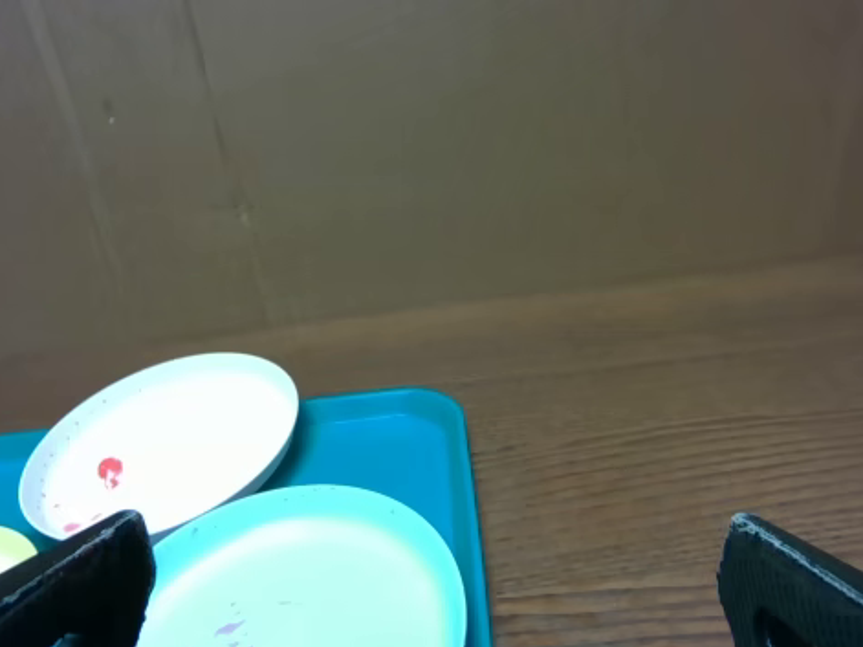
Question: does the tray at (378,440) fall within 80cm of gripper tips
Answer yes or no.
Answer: Yes

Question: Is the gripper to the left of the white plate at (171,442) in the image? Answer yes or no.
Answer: No

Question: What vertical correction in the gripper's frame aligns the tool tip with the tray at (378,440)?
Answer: Down: 17.8cm

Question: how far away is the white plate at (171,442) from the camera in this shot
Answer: 43.8cm

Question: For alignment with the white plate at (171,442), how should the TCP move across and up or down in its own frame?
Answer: Left: 19.5cm, then down: 18.8cm

